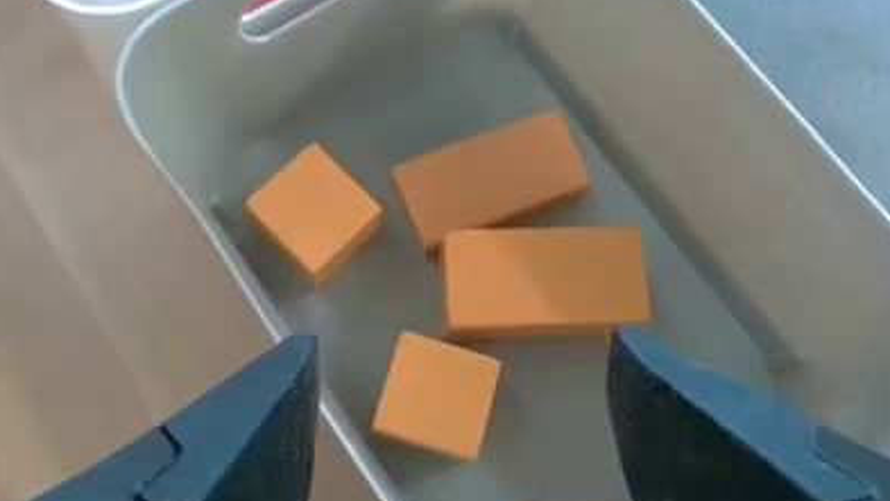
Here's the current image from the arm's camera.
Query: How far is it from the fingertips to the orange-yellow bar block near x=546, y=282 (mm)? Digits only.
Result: 114
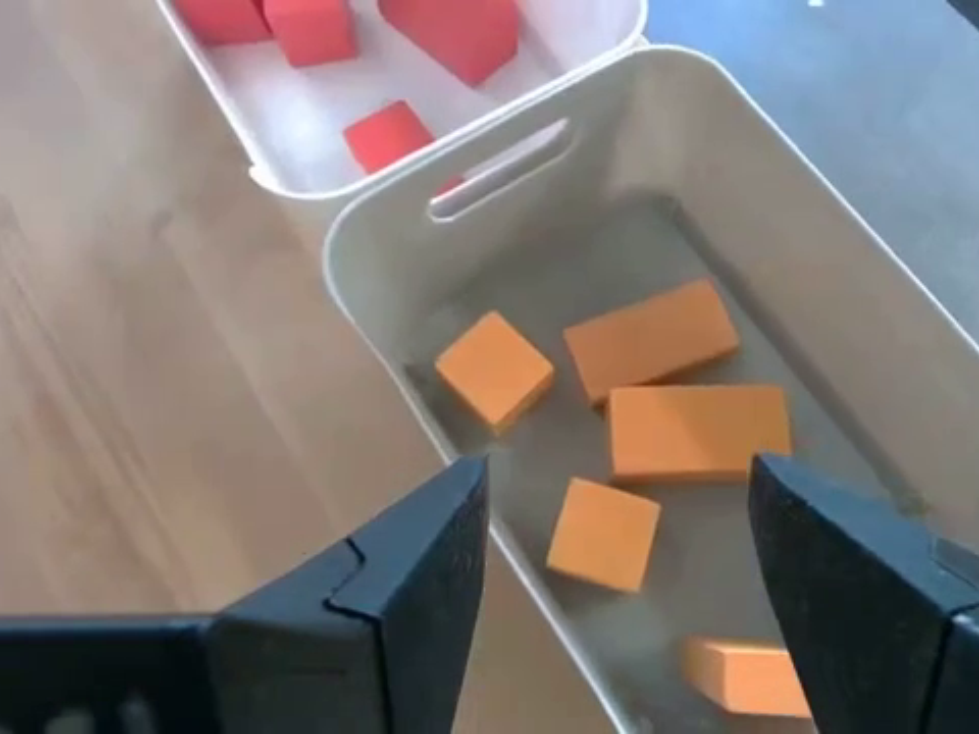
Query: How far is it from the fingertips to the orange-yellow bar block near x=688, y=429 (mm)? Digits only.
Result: 116
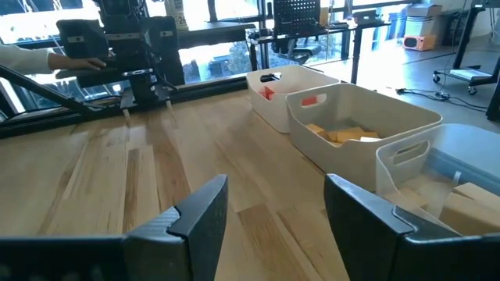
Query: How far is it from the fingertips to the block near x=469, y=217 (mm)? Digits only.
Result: 231
